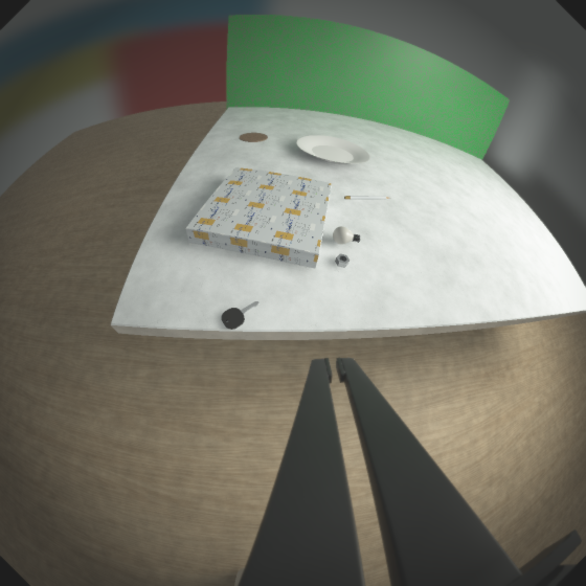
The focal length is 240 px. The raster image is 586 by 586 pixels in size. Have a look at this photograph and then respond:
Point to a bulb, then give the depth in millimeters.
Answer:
(344,235), 385 millimeters

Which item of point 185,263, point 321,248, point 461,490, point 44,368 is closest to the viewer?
point 185,263

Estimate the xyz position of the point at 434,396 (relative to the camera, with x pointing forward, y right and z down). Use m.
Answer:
(0.867, 0.611, 0.444)

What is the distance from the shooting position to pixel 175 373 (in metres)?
0.828

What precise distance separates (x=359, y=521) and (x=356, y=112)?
5.881 feet

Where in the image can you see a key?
(235, 316)

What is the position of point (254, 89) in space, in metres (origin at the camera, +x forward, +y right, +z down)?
(0.883, -0.184, -0.981)

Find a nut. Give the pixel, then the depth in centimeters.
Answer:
[340, 260], 38.6 centimeters

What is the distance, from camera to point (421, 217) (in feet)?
1.650

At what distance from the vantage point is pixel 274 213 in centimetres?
38.7

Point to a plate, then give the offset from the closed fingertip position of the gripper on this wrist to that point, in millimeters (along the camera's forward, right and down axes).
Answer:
(333, 149), offset (544, 106, -483)

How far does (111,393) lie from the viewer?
727 mm

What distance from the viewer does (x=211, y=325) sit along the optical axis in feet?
0.975

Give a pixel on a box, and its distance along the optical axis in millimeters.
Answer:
(265, 217), 379 millimeters

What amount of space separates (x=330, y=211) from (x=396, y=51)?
1.111 m

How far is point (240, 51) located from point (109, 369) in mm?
1512

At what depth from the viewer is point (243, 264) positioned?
14.19 inches

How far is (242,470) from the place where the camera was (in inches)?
26.01

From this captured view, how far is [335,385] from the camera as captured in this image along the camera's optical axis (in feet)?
2.868

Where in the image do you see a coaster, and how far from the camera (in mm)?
[253,137], 666 mm

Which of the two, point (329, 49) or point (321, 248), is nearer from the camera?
point (321, 248)

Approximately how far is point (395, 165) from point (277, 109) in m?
0.692

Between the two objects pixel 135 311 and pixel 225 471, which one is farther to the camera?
pixel 225 471
